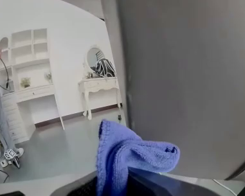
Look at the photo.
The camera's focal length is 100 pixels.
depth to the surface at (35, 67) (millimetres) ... 1508
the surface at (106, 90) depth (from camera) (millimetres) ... 2515
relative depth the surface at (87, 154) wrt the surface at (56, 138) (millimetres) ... -318
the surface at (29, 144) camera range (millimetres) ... 959
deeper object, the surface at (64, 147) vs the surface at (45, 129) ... surface at (45, 129)
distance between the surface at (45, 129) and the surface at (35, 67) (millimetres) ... 1240
